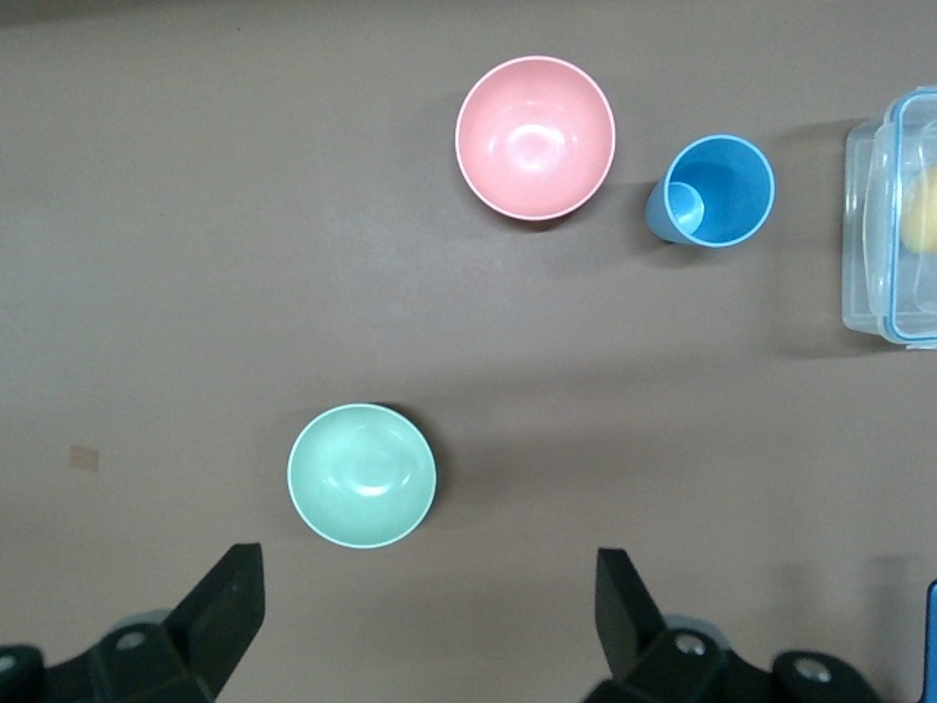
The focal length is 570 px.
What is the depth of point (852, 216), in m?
0.516
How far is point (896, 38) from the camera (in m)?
0.510
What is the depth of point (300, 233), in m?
0.545
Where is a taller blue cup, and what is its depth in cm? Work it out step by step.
Position in the image: (710, 201)
Edge pixels: (710, 136), (710, 246)
Size in the image = 246 − 136 = 110 px
Real size ≈ 9.3 cm
Distance = focal length × real size ÷ size in the image = 570 × 9.3 ÷ 110 = 48.2 cm
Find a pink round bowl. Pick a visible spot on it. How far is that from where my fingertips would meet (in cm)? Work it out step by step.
Where the fingertips would meet: at (434, 560), depth ≈ 16.4 cm
Pink round bowl: at (535, 128), depth ≈ 51.1 cm
Forward = object depth − fingertip depth = 51.1 − 16.4 = 34.7 cm
Right of the fingertips ≈ 6.8 cm
Down from the fingertips ≈ -26.4 cm
Distance = √(forward² + right² + down²) = √(34.7² + 6.8² + (-26.4)²) = 44.1 cm
